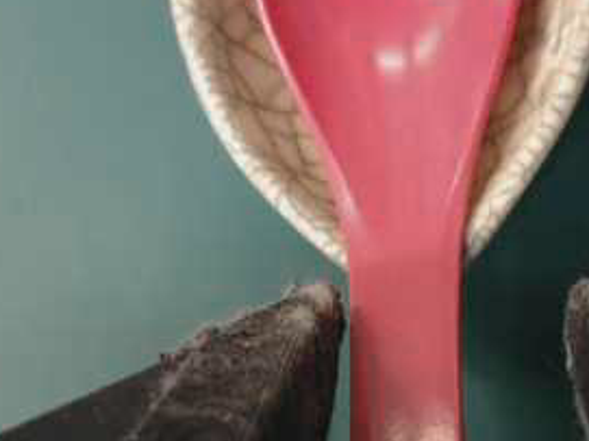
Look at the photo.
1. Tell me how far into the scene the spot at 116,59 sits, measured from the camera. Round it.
22 cm
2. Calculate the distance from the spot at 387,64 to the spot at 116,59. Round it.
5 cm
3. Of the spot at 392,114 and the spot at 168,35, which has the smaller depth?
the spot at 392,114
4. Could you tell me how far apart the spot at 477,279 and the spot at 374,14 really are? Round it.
4 cm
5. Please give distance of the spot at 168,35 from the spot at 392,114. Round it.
5 cm
